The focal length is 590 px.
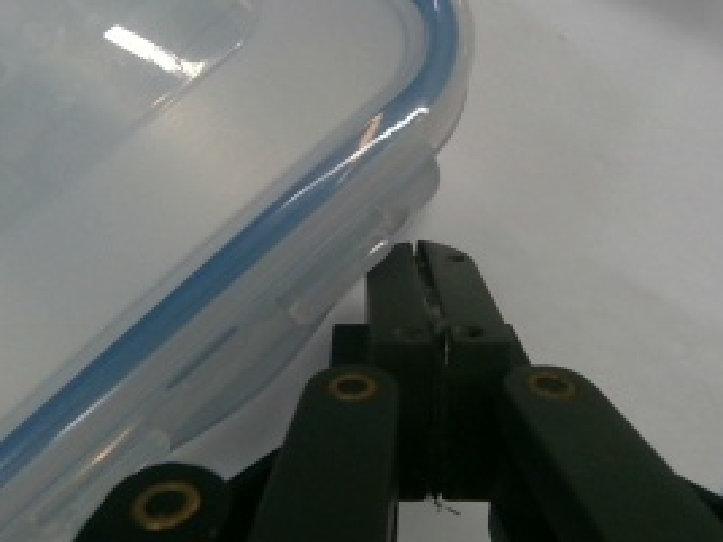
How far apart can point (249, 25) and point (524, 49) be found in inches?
3.01

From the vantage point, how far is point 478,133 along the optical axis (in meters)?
0.152

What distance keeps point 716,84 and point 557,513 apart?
0.137 metres

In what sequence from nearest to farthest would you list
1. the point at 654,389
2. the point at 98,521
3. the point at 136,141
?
the point at 98,521
the point at 654,389
the point at 136,141

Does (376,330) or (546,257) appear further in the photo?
(546,257)

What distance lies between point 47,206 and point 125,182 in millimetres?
21

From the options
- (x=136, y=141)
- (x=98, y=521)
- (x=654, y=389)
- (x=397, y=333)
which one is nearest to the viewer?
(x=98, y=521)

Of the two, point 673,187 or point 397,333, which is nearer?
point 397,333

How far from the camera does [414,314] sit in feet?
0.282

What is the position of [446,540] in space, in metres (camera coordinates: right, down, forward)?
(0.019, 0.059, 0.130)

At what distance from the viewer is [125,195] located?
151 millimetres

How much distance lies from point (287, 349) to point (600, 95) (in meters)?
0.103

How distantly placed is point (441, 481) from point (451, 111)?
0.098 meters

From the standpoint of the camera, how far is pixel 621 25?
15.5cm

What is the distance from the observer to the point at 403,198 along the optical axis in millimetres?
134

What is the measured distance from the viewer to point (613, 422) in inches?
2.56

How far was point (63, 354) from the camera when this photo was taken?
0.439 feet

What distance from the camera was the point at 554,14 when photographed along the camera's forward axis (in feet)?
0.517

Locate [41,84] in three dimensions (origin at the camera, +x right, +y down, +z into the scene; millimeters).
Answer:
(-90, -52, 163)

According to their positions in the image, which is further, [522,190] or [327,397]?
[522,190]

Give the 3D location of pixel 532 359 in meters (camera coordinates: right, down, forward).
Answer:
(0.040, 0.021, 0.137)

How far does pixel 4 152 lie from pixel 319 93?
87mm

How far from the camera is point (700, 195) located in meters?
0.142
